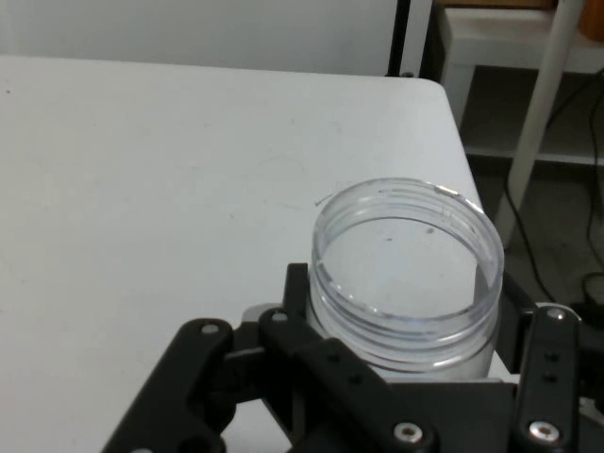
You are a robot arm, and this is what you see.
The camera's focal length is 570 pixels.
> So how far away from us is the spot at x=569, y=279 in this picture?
47.5 inches
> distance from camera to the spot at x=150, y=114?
24.3 inches
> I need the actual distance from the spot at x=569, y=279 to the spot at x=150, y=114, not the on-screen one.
37.9 inches
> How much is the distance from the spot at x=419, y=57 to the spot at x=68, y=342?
35.0 inches
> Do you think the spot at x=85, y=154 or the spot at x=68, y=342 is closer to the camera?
The spot at x=68, y=342
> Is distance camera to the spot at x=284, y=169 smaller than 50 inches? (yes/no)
Yes
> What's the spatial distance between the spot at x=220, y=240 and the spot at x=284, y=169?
4.6 inches
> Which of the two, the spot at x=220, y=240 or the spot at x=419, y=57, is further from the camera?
The spot at x=419, y=57
